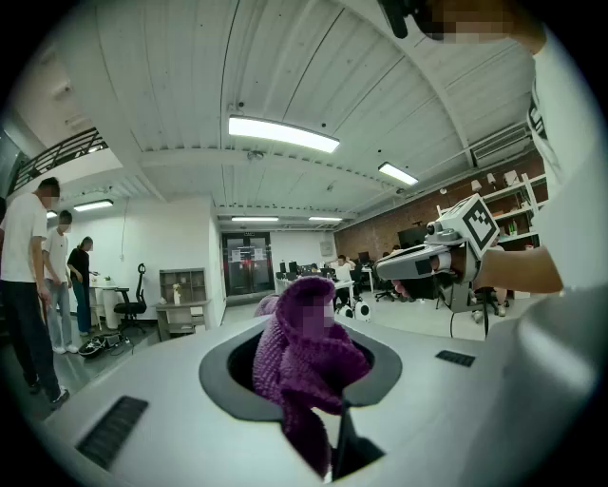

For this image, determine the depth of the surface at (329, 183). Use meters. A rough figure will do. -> 3.0 meters
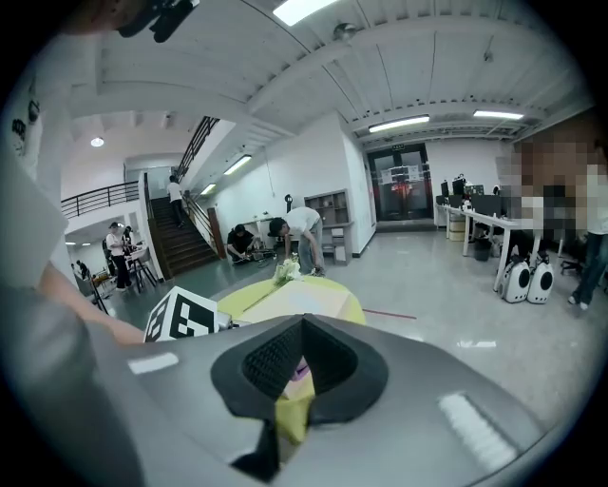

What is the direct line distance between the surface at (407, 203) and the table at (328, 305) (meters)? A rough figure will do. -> 4.9 meters
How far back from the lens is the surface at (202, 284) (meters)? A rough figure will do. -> 2.0 meters
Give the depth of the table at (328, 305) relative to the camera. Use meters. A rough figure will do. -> 0.4 meters
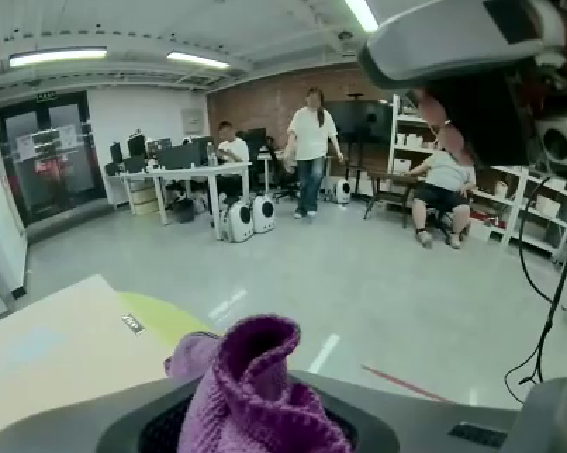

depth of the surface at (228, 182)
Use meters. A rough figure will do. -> 2.5 meters
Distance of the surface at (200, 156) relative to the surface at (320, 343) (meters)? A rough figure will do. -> 1.9 meters
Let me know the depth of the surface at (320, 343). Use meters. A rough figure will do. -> 1.0 meters
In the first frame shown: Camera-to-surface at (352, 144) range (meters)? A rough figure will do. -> 1.8 meters
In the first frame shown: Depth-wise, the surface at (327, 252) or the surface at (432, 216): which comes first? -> The surface at (432, 216)
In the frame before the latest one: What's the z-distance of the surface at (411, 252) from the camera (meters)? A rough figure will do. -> 2.4 meters
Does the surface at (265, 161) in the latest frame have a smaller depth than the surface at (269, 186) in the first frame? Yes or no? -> No
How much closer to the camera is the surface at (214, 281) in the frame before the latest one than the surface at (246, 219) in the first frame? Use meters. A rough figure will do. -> 1.4 meters
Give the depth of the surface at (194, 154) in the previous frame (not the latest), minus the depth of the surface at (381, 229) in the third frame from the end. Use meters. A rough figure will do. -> -1.3 meters
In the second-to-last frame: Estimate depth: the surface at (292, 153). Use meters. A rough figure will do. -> 2.8 meters
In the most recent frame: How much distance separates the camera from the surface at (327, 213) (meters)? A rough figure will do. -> 3.1 meters
